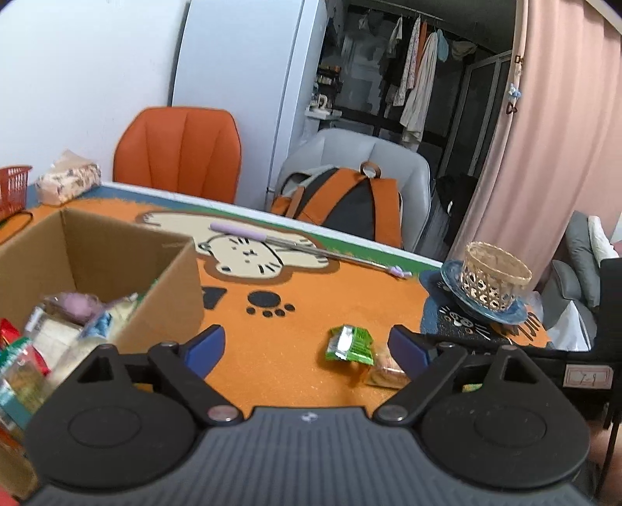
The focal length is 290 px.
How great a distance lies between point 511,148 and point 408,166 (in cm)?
93.1

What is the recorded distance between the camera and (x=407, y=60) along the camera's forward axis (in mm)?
1845

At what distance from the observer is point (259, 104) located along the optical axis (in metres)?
0.957

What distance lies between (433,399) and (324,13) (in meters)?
1.363

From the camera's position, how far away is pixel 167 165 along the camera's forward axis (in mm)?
929

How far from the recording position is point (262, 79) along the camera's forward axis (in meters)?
0.911

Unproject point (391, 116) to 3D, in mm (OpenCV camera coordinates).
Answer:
(890, -1531, 2754)

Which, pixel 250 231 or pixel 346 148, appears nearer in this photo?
pixel 250 231

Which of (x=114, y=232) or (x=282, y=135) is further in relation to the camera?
(x=282, y=135)

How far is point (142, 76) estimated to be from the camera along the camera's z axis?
0.769m

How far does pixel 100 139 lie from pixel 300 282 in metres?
0.865

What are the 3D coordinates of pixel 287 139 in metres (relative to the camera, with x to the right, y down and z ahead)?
(-0.078, -0.447, 1.017)

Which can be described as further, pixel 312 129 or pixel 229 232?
pixel 312 129

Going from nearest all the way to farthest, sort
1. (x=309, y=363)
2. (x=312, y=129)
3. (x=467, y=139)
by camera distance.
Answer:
(x=309, y=363) → (x=312, y=129) → (x=467, y=139)

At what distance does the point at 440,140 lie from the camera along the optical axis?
275.4 cm

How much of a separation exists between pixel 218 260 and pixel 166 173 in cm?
76.8

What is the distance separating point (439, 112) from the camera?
2.622 meters

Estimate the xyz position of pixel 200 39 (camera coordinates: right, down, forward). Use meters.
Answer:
(-0.425, -0.860, 0.832)

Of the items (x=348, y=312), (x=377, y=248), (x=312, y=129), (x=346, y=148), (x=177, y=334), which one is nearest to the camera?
(x=177, y=334)

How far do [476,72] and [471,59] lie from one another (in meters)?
0.177

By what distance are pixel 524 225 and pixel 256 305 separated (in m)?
1.741

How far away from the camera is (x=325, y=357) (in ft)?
0.862

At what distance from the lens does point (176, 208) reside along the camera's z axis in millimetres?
479
